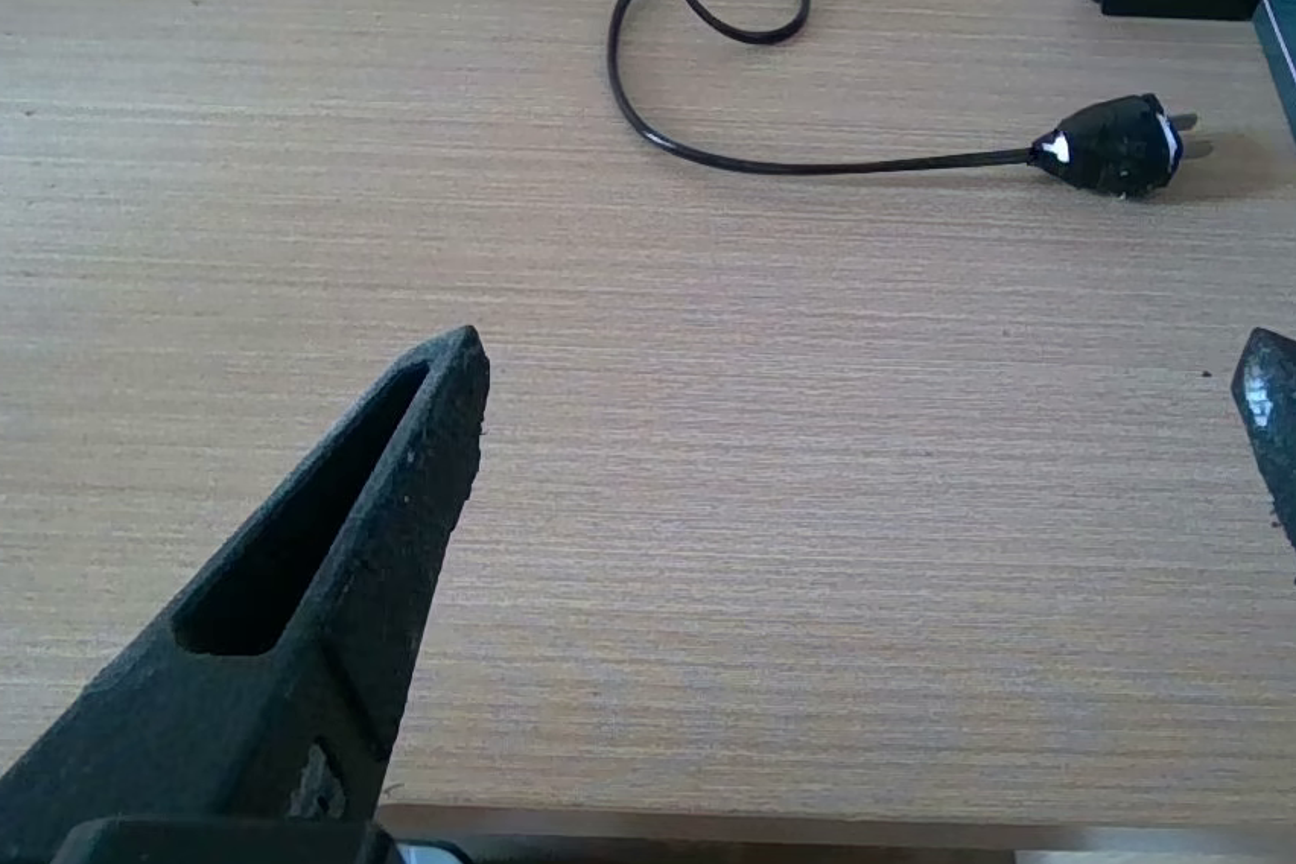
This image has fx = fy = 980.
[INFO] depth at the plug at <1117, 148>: 346 mm
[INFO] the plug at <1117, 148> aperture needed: 36 mm
